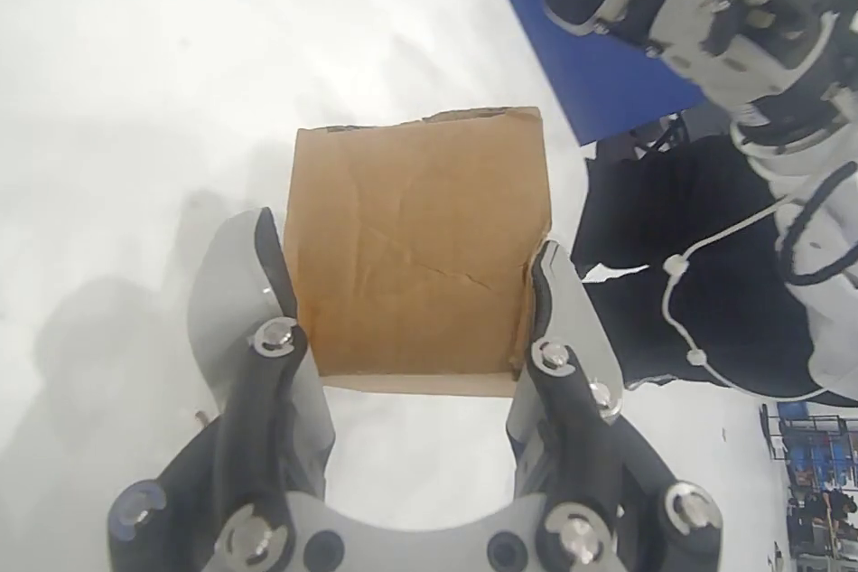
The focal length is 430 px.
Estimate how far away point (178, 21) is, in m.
0.196
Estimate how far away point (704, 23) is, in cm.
21.0
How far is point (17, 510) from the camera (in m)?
0.123
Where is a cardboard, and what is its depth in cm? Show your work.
Position in the image: (415, 232)
Edges: (285, 251), (536, 251)
Size in the image = 536 - 285 = 251 px
Real size ≈ 7.3 cm
Distance from the camera = focal length * real size / size in the image = 430 * 7.3 / 251 = 12.5 cm
